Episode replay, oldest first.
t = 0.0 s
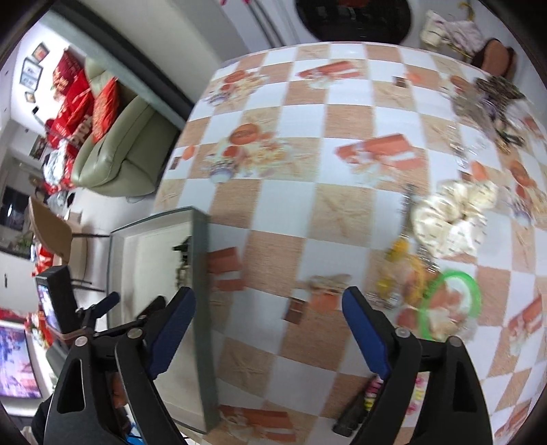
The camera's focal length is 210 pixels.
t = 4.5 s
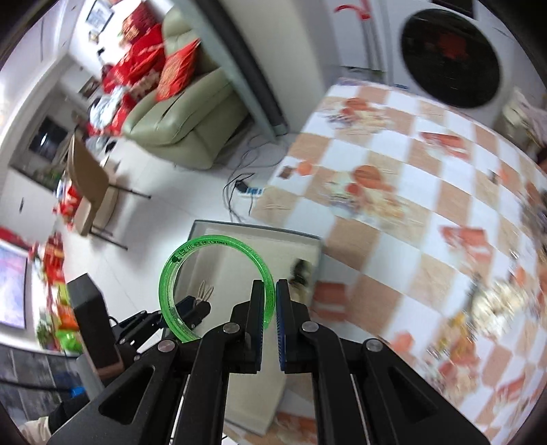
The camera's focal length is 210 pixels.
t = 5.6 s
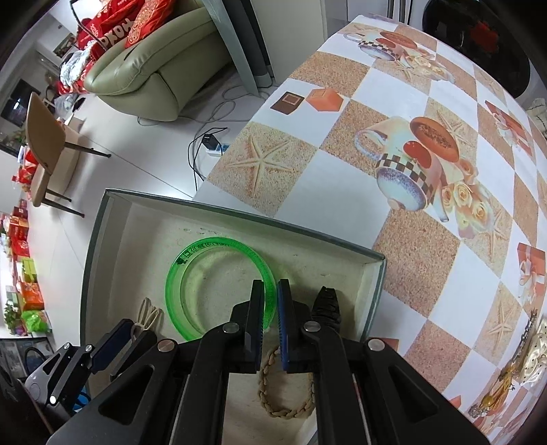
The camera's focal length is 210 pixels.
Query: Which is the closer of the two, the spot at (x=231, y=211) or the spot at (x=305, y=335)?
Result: the spot at (x=305, y=335)
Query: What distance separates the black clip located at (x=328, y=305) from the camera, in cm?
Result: roughly 11.3 centimeters
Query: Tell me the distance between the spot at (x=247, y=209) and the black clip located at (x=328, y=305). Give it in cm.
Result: roughly 8.3 centimeters
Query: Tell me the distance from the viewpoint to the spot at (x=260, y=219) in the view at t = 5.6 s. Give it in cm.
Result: roughly 10.9 centimeters
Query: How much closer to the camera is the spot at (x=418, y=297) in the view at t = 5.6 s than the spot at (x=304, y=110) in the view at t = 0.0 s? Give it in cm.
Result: 14.3 centimeters
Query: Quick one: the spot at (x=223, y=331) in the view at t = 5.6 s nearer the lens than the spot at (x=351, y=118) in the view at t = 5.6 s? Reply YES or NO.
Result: YES
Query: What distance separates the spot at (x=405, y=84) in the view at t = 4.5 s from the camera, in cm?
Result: roughly 64.4 centimeters
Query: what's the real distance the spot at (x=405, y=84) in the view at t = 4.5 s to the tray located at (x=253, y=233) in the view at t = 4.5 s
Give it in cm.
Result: roughly 103.6 centimeters
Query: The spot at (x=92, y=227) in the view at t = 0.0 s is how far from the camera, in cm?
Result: roughly 157.6 centimeters
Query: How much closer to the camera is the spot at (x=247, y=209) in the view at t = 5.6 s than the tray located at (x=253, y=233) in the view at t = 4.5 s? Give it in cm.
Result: 16.7 centimeters
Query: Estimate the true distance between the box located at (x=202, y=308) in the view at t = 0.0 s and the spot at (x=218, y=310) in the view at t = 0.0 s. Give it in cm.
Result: roughly 2.1 centimeters
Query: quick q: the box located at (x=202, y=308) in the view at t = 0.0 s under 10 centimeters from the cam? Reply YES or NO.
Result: NO
